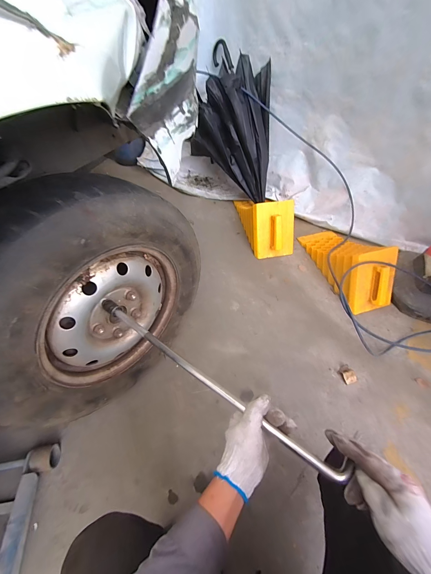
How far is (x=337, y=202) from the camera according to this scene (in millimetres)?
1290

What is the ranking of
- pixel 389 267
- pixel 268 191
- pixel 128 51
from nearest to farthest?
pixel 128 51 → pixel 389 267 → pixel 268 191

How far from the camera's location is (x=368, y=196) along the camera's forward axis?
4.052ft

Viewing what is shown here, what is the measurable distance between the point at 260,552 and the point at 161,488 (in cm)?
27.9

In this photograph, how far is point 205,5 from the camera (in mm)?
1097

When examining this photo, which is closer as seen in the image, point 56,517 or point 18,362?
point 18,362

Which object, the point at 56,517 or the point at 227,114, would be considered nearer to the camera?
the point at 56,517

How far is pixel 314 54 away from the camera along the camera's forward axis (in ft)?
3.47

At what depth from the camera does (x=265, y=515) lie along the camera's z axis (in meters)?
0.64

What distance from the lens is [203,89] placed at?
3.882 ft

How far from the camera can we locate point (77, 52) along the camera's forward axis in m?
0.26

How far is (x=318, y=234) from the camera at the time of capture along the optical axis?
127.1 centimetres

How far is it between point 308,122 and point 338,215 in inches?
18.73

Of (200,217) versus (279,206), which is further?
(200,217)

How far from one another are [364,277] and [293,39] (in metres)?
1.03

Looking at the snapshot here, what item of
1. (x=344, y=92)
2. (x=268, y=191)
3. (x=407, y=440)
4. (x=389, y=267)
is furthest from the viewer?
(x=268, y=191)

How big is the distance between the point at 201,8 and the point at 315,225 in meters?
1.09

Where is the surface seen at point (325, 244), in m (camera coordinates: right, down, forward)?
(0.525, -0.204, 1.208)

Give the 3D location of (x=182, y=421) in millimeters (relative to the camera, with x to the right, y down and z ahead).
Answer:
(-103, 417, 782)

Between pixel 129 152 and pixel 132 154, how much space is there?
0.02m

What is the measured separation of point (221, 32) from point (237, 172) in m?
0.62

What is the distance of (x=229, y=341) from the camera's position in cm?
92.0

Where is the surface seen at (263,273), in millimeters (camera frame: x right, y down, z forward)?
(217, -60, 1143)
